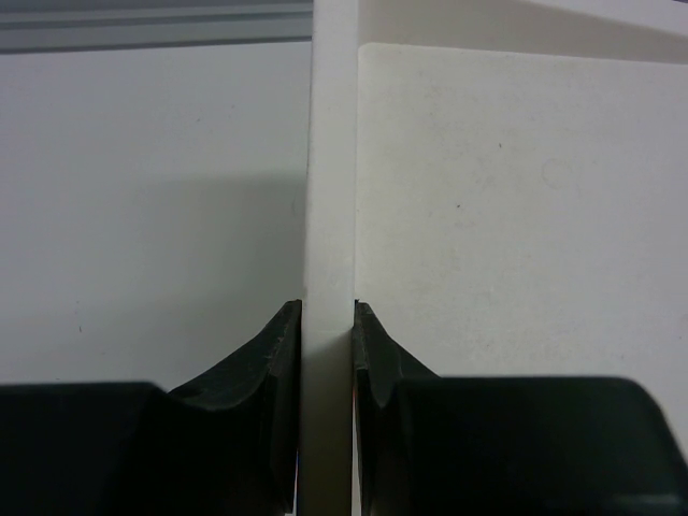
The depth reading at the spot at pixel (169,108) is four hundred four millimetres.
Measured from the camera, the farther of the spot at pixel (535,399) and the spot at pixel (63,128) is the spot at pixel (63,128).
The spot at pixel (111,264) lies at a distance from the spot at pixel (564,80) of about three hundred seventy-five millimetres.
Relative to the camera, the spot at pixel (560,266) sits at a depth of one hundred sixty millimetres.
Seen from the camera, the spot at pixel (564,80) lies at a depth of one hundred seventy-four millimetres.
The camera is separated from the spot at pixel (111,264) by three hundred seventy-eight millimetres.
